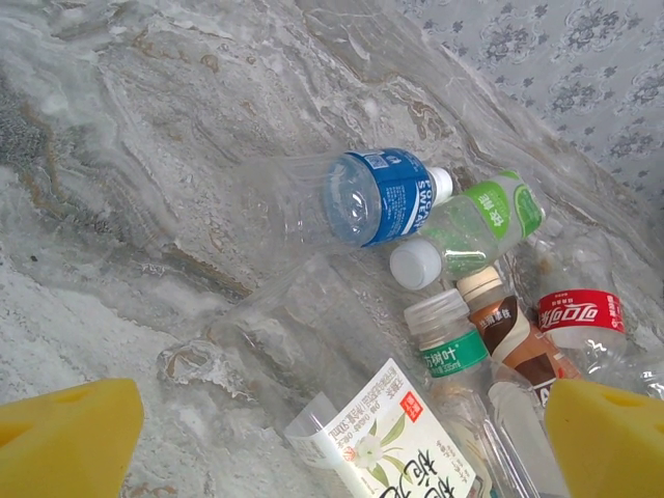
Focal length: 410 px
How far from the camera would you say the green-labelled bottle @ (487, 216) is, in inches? 11.5 in
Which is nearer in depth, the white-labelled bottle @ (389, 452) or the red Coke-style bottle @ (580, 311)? the white-labelled bottle
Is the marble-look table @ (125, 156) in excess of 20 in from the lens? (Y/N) N
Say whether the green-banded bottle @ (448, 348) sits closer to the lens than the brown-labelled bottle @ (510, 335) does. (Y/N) Y
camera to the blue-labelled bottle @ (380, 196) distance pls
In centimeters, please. 24.4 cm
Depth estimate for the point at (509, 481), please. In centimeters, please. 23.6 cm
